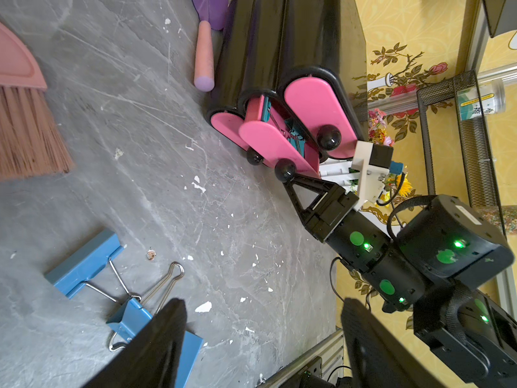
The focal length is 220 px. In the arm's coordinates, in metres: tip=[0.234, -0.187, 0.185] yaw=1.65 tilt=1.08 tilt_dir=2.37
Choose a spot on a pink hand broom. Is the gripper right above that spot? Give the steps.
Pink hand broom: pixel (5, 142)
Spot straight below the gripper: (105, 266)
Error right in the picture ≈ -0.069 m
Error up in the picture ≈ 0.089 m
Picture right, in the arm's axes = (cos(yaw), sin(yaw)) = (cos(1.65), sin(1.65)) = (-0.079, 0.997)
Picture up, in the arm's axes = (-sin(yaw), cos(yaw)) = (-0.997, -0.079)
Move = error right × picture right + error up × picture up = -0.069 × (-0.079, 0.997) + 0.089 × (-0.997, -0.079) = (-0.083, -0.076) m
Target = tip + move = (0.234, -0.187) + (-0.083, -0.076) = (0.151, -0.263) m
Distance to move = √((-0.083)² + (-0.076)²) = 0.113 m
Lined up (within 0.02 m)? 0.113 ≥ 0.02, so no
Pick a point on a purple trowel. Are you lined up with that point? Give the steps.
Purple trowel: pixel (215, 20)
Spot straight below the gripper: (105, 266)
Error right in the picture ≈ 0.112 m
Error up in the picture ≈ 0.321 m
Picture right, in the arm's axes = (cos(yaw), sin(yaw)) = (cos(1.65), sin(1.65)) = (-0.079, 0.997)
Picture up, in the arm's axes = (-sin(yaw), cos(yaw)) = (-0.997, -0.079)
Move = error right × picture right + error up × picture up = 0.112 × (-0.079, 0.997) + 0.321 × (-0.997, -0.079) = (-0.329, 0.086) m
Target = tip + move = (0.234, -0.187) + (-0.329, 0.086) = (-0.095, -0.101) m
Distance to move = √((-0.329)² + 0.086²) = 0.340 m
Lined up (within 0.02 m)? 0.340 ≥ 0.02, so no
